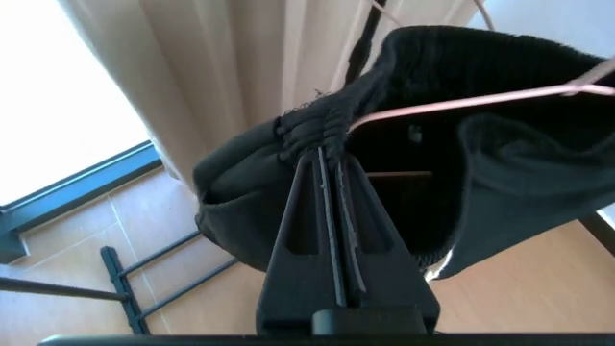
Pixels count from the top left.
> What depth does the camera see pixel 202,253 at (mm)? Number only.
1172
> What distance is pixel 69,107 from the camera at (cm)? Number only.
88.5
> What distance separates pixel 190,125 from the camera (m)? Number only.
0.920
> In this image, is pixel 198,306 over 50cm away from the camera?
yes
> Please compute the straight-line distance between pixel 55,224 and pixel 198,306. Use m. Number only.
0.626
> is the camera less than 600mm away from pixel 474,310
no
